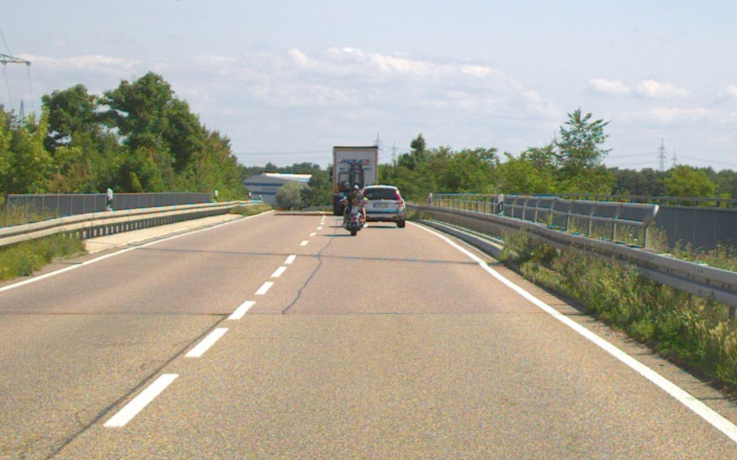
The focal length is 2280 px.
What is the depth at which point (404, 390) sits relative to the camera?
56.3 feet

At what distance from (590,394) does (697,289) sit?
7.24m

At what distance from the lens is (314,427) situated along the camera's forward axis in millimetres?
14575

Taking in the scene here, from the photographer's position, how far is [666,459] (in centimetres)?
1284

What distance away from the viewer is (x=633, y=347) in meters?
21.5

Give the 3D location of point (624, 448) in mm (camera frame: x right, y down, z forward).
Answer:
(1511, 1280, 13385)

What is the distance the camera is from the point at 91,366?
1951 centimetres

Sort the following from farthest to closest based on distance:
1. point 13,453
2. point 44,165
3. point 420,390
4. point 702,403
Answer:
point 44,165, point 420,390, point 702,403, point 13,453

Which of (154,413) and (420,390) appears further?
(420,390)

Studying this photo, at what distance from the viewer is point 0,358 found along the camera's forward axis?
2041cm

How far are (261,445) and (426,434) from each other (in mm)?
1091

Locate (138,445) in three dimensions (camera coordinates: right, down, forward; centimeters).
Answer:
(-137, 127, 1364)

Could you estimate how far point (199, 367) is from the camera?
19.4 m

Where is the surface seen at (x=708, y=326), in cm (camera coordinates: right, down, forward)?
(299, 84, 1997)

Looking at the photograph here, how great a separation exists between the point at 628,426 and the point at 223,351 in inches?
288

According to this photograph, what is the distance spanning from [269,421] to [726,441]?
3214 millimetres

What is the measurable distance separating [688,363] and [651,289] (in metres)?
5.17

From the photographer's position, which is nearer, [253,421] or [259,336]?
[253,421]

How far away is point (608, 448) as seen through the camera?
13.4 meters

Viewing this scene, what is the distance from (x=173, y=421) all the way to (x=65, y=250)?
27823 mm

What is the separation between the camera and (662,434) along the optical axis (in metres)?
14.0

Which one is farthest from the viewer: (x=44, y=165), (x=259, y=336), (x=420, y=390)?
(x=44, y=165)

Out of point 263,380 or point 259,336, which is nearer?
point 263,380
